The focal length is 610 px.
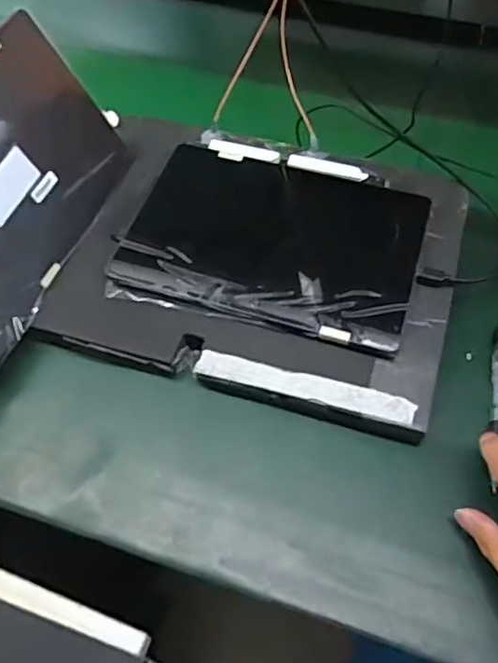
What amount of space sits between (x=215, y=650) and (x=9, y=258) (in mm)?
754

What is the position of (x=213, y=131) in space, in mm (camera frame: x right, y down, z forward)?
(-36, -205, 611)

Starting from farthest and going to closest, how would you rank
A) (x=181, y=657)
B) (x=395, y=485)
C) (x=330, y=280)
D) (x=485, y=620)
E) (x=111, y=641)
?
(x=181, y=657) > (x=330, y=280) > (x=111, y=641) > (x=395, y=485) > (x=485, y=620)

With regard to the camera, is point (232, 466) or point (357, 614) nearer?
point (357, 614)

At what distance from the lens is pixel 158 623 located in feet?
3.28

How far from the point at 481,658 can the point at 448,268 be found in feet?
0.94

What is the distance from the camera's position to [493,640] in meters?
0.41

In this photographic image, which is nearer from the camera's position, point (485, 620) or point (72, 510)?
point (485, 620)

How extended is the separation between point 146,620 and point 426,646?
68.9 cm

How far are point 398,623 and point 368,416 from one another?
0.14m

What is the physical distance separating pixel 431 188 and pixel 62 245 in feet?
1.11

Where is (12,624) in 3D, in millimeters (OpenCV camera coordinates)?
(-190, 233, 529)

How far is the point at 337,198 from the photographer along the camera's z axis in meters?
0.73

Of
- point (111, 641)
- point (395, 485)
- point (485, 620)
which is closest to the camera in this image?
point (485, 620)

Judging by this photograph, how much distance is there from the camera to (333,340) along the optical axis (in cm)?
48.5

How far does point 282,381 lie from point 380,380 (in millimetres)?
76

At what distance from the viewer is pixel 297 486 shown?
1.521ft

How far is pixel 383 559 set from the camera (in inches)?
17.28

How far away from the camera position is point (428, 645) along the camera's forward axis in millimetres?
411

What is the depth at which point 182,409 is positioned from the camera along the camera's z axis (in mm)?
502

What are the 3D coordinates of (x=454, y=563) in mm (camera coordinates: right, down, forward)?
(141, 156, 432)

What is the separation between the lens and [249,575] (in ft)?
1.45

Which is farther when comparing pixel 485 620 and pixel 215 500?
pixel 215 500
